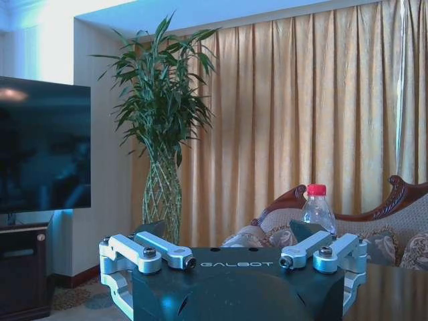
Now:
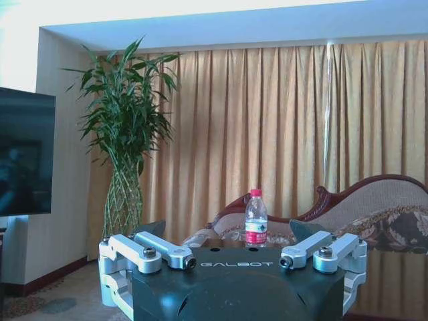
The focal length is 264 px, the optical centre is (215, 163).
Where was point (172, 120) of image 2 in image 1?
[213, 106]
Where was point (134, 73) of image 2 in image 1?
[167, 55]
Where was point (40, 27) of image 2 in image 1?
[74, 18]
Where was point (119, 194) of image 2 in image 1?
[157, 188]
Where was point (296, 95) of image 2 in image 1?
[358, 66]
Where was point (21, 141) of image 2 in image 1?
[59, 135]
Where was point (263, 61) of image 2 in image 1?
[315, 29]
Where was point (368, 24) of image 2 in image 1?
out of view
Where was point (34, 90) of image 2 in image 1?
[72, 83]
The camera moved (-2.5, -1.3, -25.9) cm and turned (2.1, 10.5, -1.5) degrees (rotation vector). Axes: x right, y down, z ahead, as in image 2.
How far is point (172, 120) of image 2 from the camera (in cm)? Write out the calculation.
In image 1: (213, 106)
Lens distortion: small
Without the rotation = (213, 106) rotated by (-2.1, -10.5, 1.5) degrees = (166, 114)
Disparity in x = 166 - 172 = -6 px, too small to triangulate
Depth by eye ≈ 281.3 cm
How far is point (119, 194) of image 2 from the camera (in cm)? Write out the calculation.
In image 1: (157, 188)
Lens distortion: small
Without the rotation = (157, 188) rotated by (-2.1, -10.5, 1.5) degrees = (102, 197)
Disparity in x = 102 - 119 = -17 px
Pixels from centre = 102 - 215 = -113 px
Depth = (focal length · move right - pixels from centre · move ahead) / disparity = (264 · (-2.5) - (-113) · (-25.9)) / (-17) = (-660 - 2926.7) / (-17) = -3586.7 / (-17) = 211.0 cm
